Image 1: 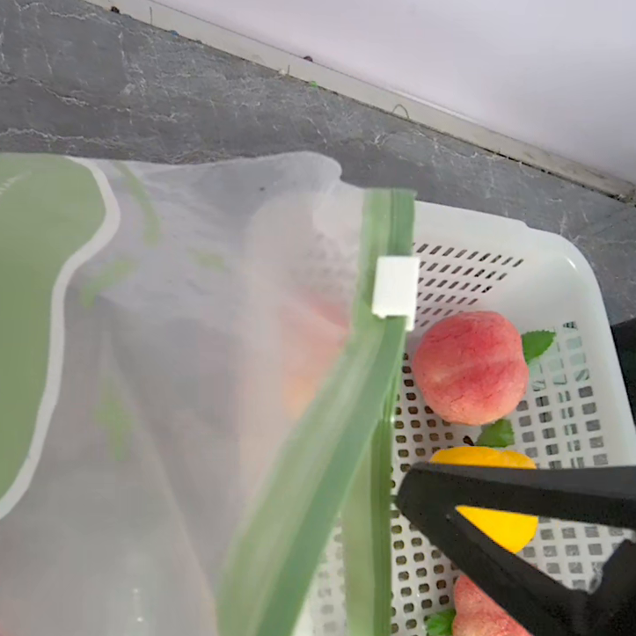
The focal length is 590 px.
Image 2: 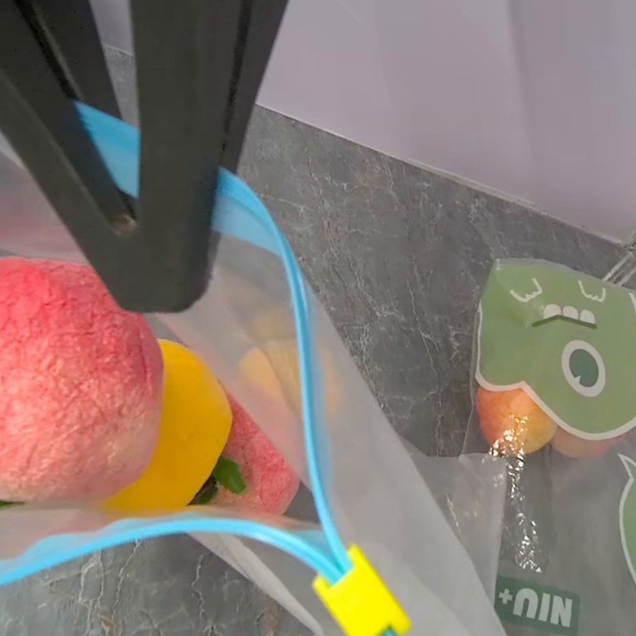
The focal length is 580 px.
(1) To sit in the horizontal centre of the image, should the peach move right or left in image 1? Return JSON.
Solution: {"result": "left"}
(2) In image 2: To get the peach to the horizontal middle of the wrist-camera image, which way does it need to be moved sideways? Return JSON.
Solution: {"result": "left"}
